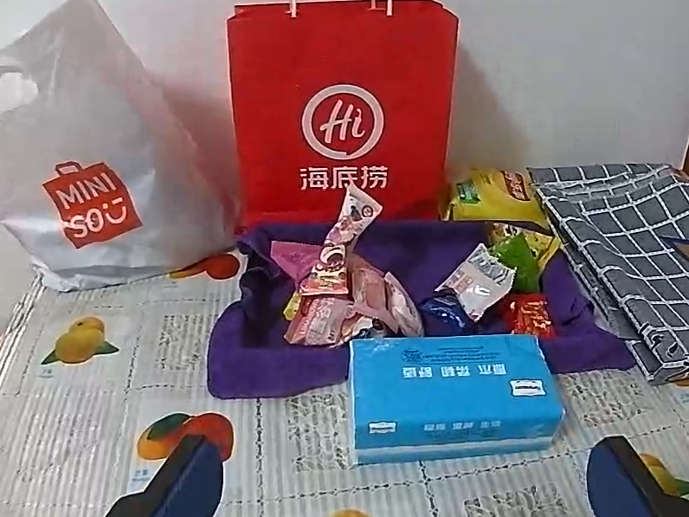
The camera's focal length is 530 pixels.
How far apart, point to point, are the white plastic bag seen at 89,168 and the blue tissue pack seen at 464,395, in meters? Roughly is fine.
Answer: 0.41 m
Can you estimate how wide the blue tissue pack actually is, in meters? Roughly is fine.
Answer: 0.09 m
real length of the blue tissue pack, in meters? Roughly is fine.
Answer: 0.15 m
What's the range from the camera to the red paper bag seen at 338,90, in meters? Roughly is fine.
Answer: 0.50 m
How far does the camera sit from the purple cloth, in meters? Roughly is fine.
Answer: 0.43 m
